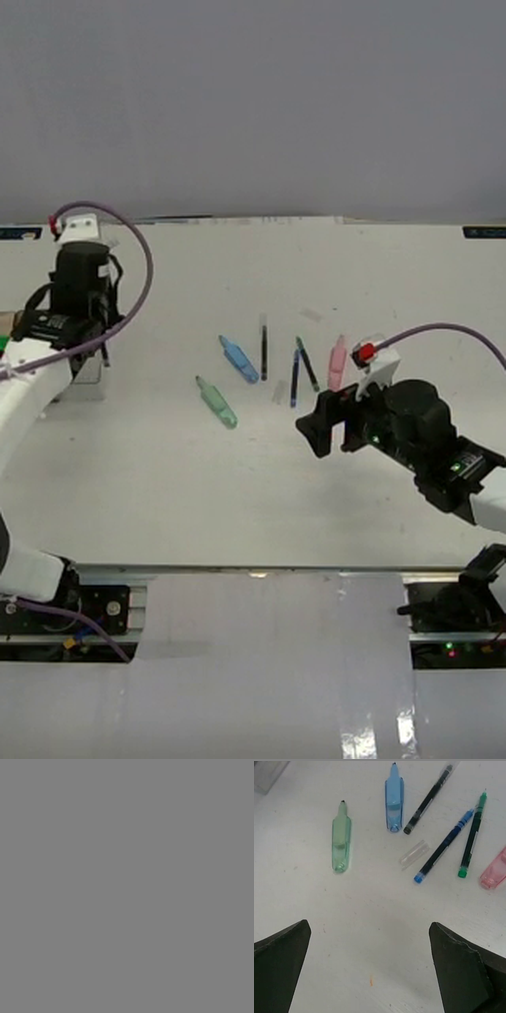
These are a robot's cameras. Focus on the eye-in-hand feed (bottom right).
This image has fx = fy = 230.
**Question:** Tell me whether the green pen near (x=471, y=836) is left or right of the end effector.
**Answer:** Right.

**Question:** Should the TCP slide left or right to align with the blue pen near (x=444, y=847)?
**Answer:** Right.

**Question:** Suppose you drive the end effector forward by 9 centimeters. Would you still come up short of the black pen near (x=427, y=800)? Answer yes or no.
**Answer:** Yes.

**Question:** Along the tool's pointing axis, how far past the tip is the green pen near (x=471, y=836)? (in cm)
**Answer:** Roughly 15.0 centimeters.

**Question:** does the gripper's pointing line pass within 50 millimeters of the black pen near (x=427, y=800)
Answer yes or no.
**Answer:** No.

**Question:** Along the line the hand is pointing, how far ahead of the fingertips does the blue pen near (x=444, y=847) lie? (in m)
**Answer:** Roughly 0.145 meters.

